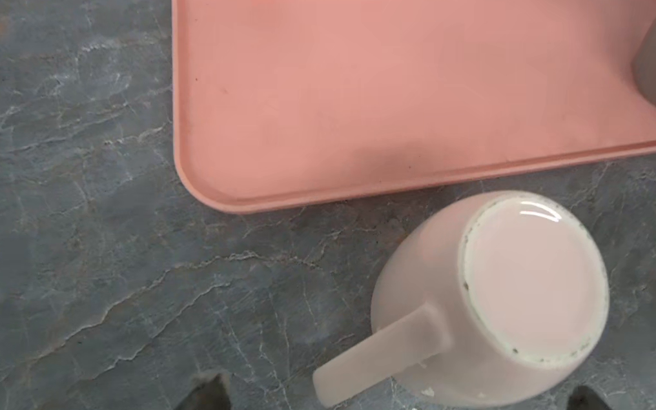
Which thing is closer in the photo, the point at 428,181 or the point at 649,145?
the point at 428,181

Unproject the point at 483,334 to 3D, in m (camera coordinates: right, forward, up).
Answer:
(0.048, 0.128, -0.036)

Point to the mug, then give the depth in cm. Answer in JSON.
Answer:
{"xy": [506, 304], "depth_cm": 13.1}

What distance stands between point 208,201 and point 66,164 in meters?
0.080

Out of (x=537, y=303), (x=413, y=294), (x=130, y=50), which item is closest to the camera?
(x=537, y=303)

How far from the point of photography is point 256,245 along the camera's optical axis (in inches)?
9.41

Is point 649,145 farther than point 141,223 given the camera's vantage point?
Yes

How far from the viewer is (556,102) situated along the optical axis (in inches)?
10.70

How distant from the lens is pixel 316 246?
0.786ft

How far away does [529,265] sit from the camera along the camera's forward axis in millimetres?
135

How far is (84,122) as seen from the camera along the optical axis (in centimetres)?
25.6

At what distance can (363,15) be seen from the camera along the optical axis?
28.5 centimetres

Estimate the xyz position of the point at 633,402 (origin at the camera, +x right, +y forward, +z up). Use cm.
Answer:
(16.4, 21.9, -9.9)

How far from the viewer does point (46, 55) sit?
0.880ft

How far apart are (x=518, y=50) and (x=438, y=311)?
0.221 m

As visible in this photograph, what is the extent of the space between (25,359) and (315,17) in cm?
22.4

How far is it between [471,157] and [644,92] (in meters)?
0.147

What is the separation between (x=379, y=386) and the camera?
8.66 inches
